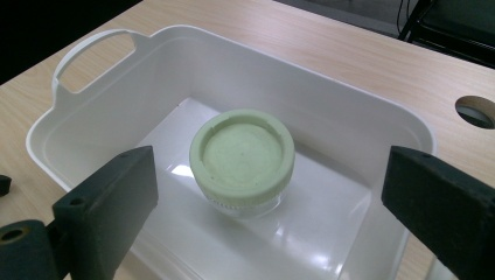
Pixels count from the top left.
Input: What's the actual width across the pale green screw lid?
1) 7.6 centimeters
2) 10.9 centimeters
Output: 1) 7.6 centimeters
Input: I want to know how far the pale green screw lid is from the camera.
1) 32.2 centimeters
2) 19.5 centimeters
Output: 2) 19.5 centimeters
